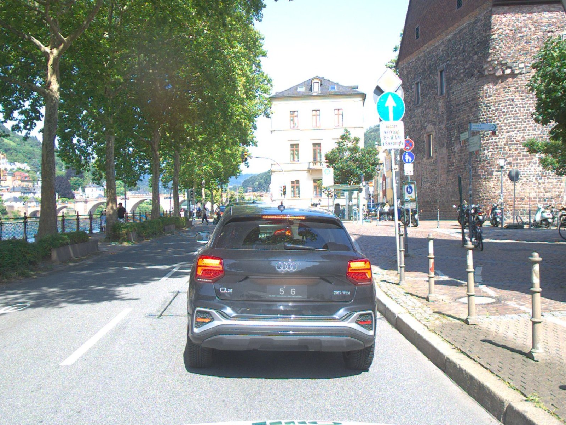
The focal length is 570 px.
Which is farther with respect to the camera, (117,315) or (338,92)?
(338,92)

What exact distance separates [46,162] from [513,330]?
53.0 ft

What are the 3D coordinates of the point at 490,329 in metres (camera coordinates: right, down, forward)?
(2.25, 1.20, 6.26)

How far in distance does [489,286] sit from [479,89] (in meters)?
34.9

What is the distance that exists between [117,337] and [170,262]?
29.5ft

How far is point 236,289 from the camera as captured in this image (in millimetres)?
4848

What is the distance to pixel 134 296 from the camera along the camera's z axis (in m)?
9.63

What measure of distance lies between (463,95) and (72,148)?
2822 cm

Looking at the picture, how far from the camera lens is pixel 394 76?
11141 mm

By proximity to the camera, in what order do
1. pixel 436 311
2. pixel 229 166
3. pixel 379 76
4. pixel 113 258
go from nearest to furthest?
pixel 436 311 → pixel 379 76 → pixel 113 258 → pixel 229 166

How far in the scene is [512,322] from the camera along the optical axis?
6568 mm

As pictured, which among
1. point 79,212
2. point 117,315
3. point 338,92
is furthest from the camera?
point 338,92

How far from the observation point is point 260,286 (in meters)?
4.91

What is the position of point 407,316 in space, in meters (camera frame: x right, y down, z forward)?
(1.57, 1.25, 7.28)

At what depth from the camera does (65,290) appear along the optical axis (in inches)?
433

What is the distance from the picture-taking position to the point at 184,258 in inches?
644

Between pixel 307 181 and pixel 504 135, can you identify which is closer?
pixel 504 135

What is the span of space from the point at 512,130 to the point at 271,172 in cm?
3473

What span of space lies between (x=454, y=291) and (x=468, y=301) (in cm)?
87

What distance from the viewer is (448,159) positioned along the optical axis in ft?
150

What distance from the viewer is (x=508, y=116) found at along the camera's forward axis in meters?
39.4

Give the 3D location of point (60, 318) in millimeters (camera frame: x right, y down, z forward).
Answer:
(-3192, 1453, 8113)

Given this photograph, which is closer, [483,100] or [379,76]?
[379,76]
